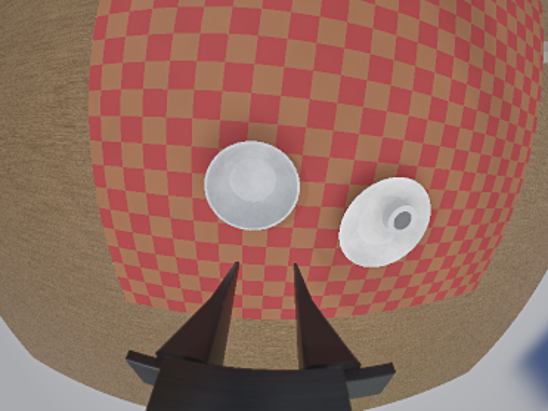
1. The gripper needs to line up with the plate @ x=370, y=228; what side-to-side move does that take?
143 mm to the right
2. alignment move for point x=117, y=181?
231 mm to the left / 6 mm up
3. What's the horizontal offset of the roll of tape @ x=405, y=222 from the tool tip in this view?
200 mm to the right
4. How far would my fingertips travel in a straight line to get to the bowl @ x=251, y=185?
about 171 mm
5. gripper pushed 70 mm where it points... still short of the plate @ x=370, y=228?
yes
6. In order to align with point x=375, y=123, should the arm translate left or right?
right
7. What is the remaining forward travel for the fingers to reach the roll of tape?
about 177 mm
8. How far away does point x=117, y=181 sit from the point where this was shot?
about 297 mm
